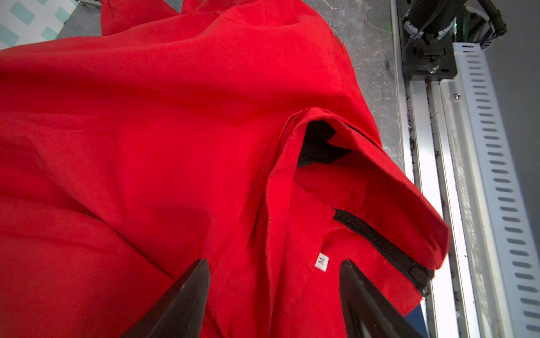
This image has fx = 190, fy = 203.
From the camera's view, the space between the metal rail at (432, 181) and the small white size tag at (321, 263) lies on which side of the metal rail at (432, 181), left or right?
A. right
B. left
B.

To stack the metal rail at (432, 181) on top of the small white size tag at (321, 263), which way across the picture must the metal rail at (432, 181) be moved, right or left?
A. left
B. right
A.

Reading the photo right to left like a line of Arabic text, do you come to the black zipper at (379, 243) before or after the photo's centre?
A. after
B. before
B.

